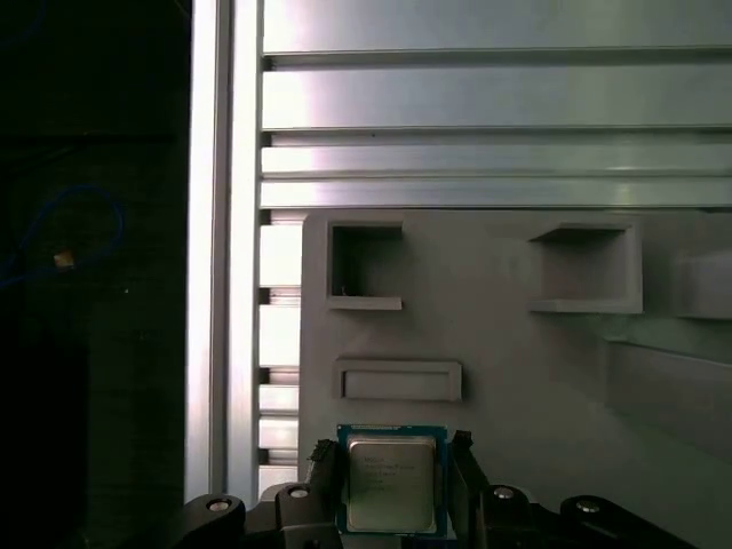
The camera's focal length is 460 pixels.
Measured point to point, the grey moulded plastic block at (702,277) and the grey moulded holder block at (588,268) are 4.7 cm apart.
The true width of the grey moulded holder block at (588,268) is 4.8 cm.
